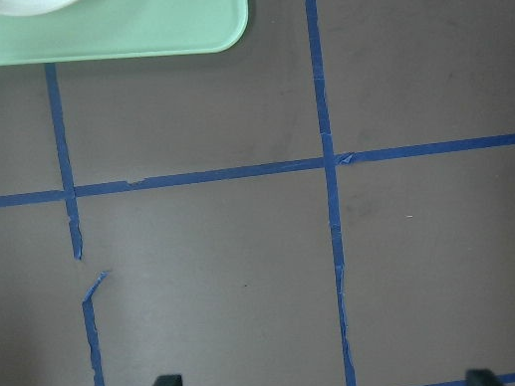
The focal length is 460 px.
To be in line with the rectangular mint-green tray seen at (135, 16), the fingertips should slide 15.0 centimeters to the left.
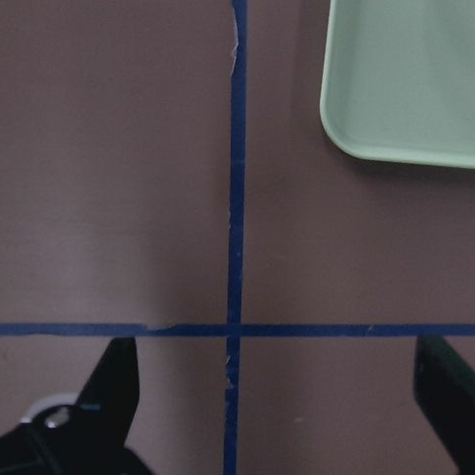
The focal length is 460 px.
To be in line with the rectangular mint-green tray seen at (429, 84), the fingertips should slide 10.8 centimeters to the right.
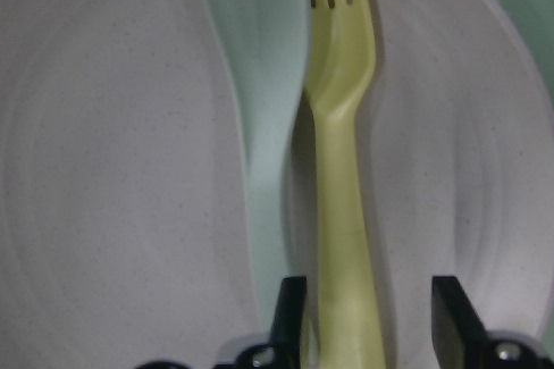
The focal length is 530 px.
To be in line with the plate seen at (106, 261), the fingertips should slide 9.0 centimeters to the left.
